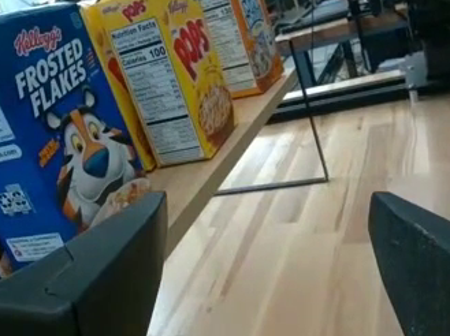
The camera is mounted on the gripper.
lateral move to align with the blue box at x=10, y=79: 10.0 cm left
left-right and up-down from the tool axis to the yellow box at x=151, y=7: 6.1 cm left and 3.7 cm up
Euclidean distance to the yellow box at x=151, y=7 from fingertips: 19.8 cm
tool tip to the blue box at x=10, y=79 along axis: 7.6 cm
